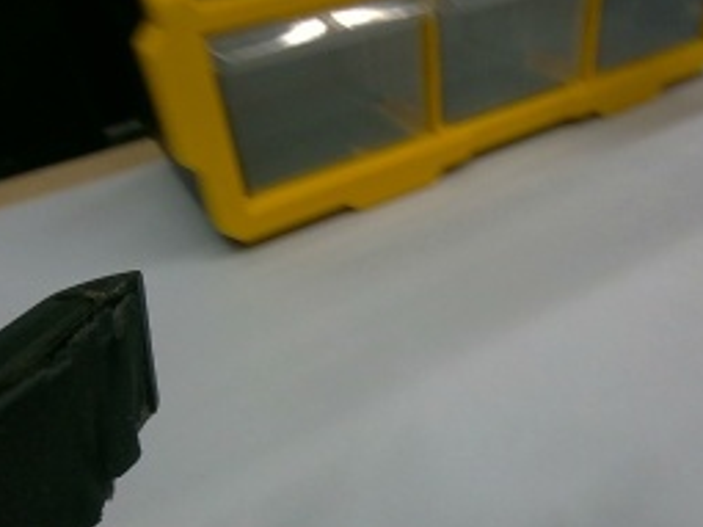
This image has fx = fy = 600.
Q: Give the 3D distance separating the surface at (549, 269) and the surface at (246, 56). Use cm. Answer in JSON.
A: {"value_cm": 16.9}
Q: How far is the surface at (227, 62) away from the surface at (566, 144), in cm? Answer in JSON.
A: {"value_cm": 21.8}
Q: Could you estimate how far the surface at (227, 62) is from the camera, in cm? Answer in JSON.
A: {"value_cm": 26.9}
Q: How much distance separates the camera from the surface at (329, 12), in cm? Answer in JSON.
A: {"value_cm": 28.3}
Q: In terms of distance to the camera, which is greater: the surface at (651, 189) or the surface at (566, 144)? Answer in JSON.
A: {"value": "surface at (566, 144)"}
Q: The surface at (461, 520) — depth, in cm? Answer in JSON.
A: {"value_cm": 18.3}
